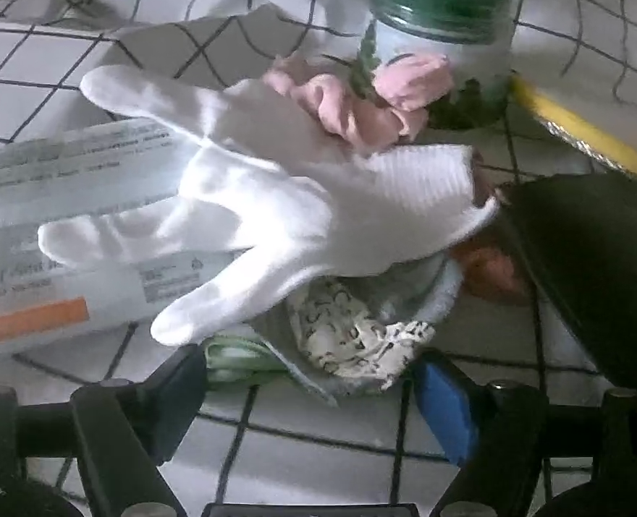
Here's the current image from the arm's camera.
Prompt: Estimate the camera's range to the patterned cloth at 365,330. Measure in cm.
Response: 15.8 cm

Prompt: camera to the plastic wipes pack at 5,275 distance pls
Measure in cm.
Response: 15.8 cm

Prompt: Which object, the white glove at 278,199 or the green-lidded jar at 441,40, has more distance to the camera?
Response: the green-lidded jar

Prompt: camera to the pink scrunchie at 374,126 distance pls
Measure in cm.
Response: 22.4 cm

